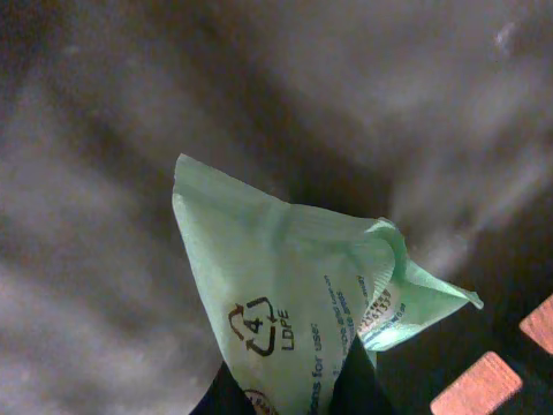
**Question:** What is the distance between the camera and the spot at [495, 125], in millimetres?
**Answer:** 100 millimetres.

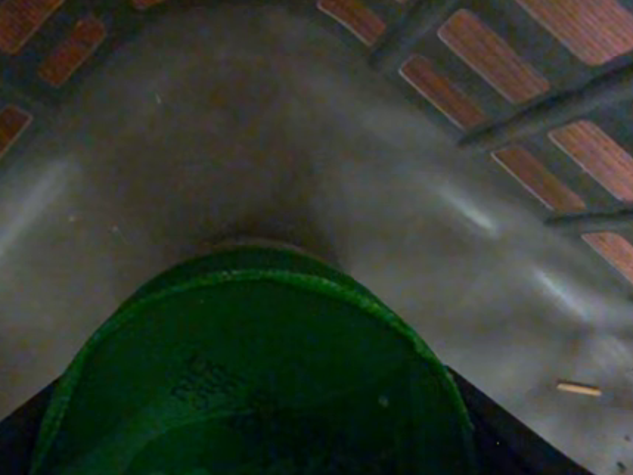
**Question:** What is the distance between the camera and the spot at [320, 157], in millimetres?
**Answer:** 149 millimetres.

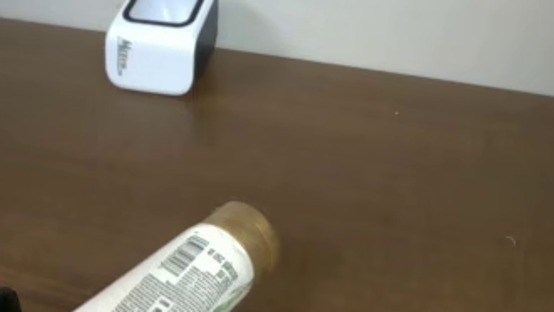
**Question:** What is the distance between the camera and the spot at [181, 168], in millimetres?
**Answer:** 437 millimetres.

